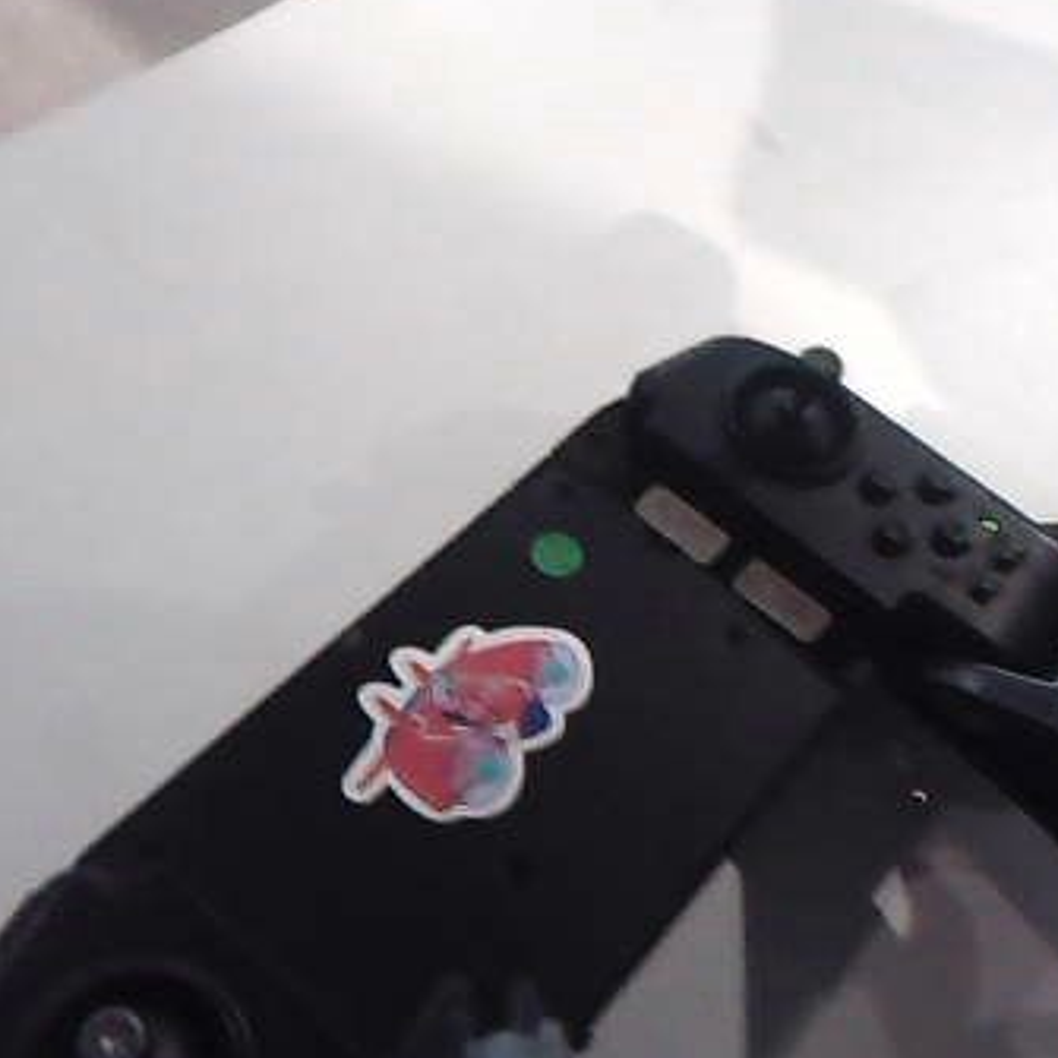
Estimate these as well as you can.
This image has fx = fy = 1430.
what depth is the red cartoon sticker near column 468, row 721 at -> 265 mm
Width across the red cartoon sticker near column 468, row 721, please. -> 38 mm
